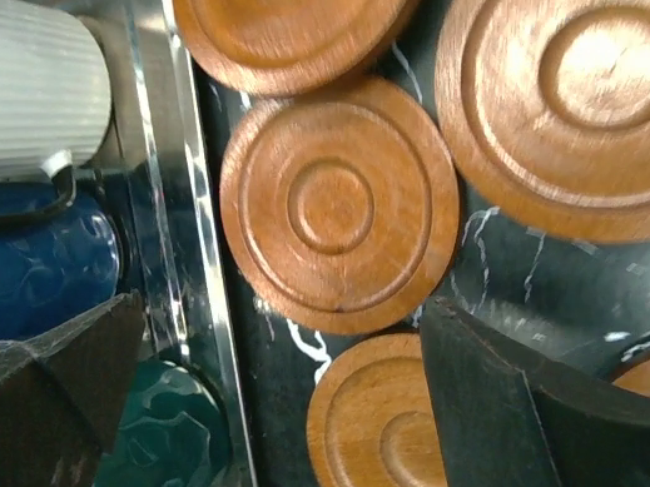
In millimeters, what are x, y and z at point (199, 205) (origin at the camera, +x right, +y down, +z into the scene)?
(-60, -18, 259)

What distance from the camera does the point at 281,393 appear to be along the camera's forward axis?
26.5cm

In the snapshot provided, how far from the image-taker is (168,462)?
24.5 centimetres

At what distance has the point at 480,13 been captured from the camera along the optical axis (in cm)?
18.3

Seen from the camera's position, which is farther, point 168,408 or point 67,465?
point 168,408

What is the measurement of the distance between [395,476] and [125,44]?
0.244m

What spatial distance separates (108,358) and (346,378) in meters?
0.131

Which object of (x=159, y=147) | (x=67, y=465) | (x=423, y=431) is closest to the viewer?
(x=67, y=465)

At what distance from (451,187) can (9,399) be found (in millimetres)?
158

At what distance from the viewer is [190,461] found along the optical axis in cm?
25.6

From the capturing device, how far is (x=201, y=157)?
252 millimetres

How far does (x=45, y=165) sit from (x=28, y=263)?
0.051m

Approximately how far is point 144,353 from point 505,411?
9.95 inches

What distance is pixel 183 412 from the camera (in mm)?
264

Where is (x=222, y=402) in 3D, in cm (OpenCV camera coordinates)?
(-5.3, 8.3, 28.0)

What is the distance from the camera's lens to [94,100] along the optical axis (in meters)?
0.267

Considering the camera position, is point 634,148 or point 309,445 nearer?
point 634,148

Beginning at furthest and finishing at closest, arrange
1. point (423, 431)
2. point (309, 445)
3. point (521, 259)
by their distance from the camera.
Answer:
1. point (309, 445)
2. point (423, 431)
3. point (521, 259)

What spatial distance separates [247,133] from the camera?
0.778ft

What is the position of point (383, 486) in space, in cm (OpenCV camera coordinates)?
(2.6, 10.6, 23.7)

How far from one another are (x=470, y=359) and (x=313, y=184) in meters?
0.139

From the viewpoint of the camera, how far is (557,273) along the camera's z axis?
19.7cm

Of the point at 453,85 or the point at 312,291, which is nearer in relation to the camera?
the point at 453,85
